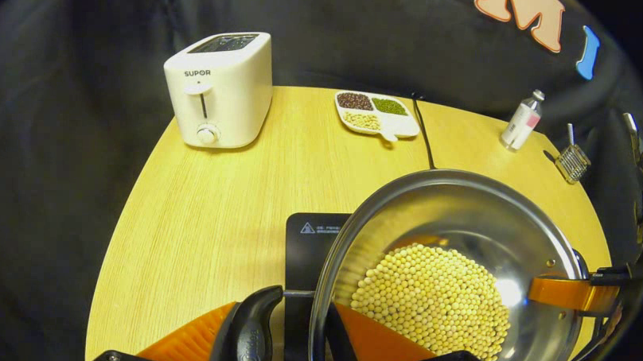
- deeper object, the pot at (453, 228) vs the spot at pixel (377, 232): The pot at (453, 228)
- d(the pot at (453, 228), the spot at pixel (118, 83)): 53.5 centimetres
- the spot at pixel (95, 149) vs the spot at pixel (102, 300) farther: The spot at pixel (95, 149)
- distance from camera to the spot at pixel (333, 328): 10.6 centimetres
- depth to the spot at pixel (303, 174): 36.1 centimetres
